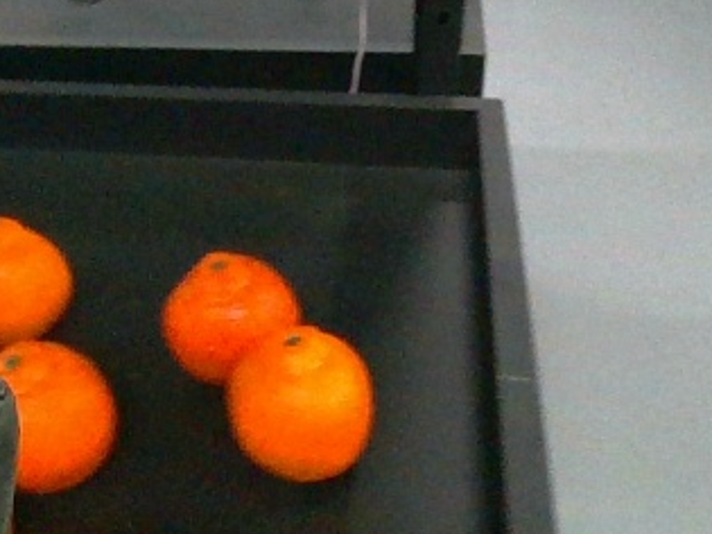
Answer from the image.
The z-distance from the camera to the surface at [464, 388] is 25.2 inches.
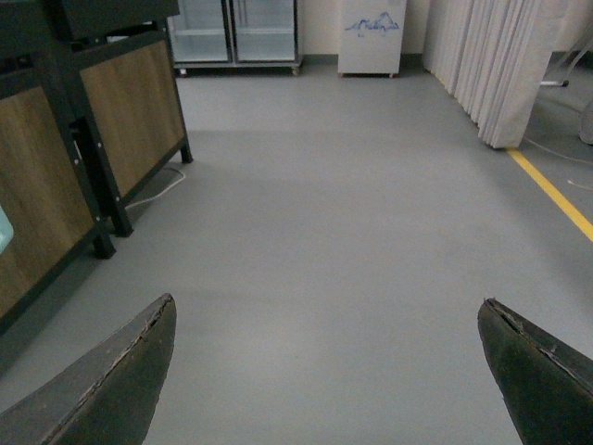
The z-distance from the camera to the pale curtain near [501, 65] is 73.8 inches.
